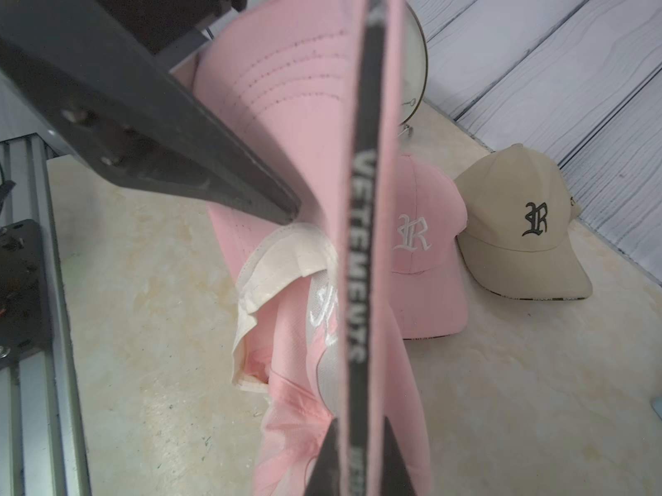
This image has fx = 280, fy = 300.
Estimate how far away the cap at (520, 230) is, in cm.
35.1
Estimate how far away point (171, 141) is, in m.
0.079
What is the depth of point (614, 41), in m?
0.372
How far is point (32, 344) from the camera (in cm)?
30.0
